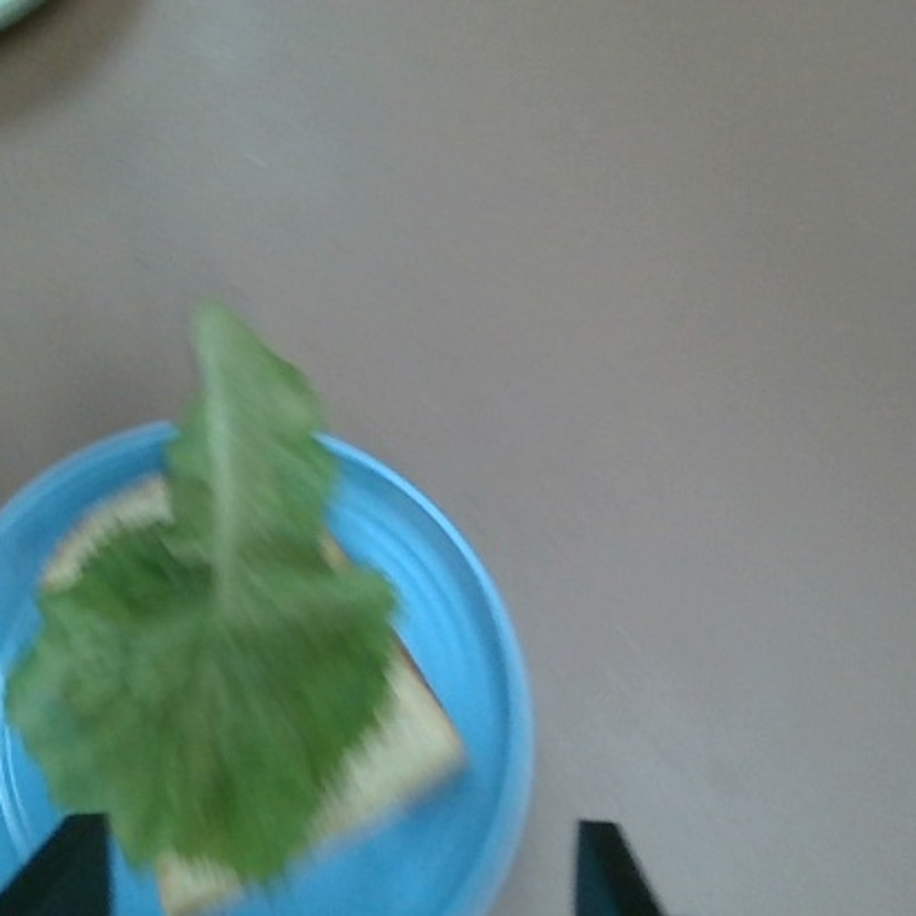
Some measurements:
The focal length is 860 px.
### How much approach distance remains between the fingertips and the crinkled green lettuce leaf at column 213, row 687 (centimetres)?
9.9

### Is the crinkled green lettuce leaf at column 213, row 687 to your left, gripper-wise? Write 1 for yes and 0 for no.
1

